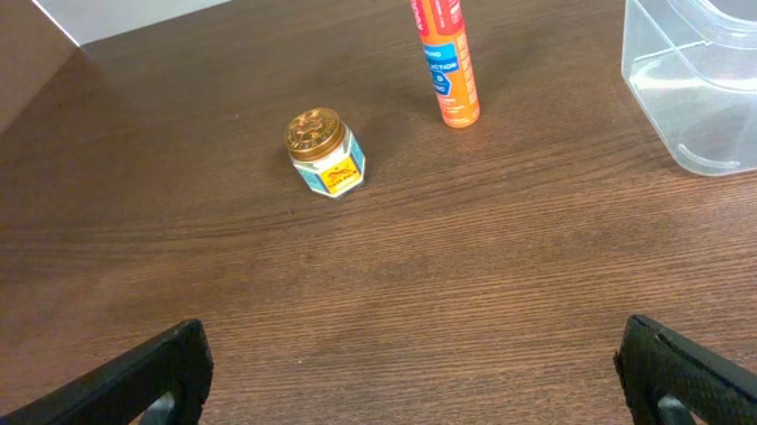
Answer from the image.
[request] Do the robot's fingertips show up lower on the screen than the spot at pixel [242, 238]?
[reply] yes
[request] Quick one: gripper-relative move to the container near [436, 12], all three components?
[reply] 10 mm to the right, 58 mm up and 189 mm forward
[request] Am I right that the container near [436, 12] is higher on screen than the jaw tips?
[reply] yes
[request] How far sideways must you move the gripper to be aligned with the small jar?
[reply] 59 mm to the left
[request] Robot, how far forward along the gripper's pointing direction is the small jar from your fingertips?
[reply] 176 mm
